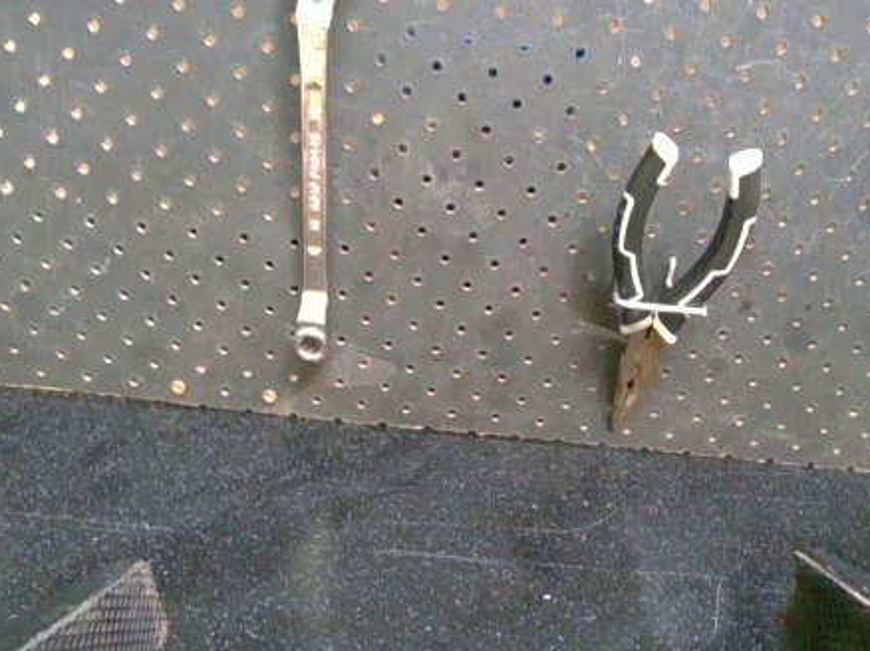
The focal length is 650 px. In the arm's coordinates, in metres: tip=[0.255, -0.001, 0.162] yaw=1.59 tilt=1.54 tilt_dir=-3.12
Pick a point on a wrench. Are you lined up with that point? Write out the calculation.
Wrench: pixel (312, 199)
Going straight down, the gripper lands: below the picture
Offset right in the picture ~ -0.086 m
Offset up in the picture ~ 0.244 m
Picture right, in the arm's axes = (cos(yaw), sin(yaw)) = (cos(1.59), sin(1.59)) = (-0.019, 1.000)
Picture up, in the arm's axes = (-sin(yaw), cos(yaw)) = (-1.000, -0.019)
Move = offset right * picture right + offset up * picture up = -0.086 * (-0.019, 1.000) + 0.244 * (-1.000, -0.019) = (-0.242, -0.091) m
New position = tip + move = (0.255, -0.001) + (-0.242, -0.091) = (0.013, -0.092) m
Distance to move = sqrt((-0.242)**2 + (-0.091)**2) = 0.259 m
Lined up (within 0.02 m)? 0.259 >= 0.02, so no
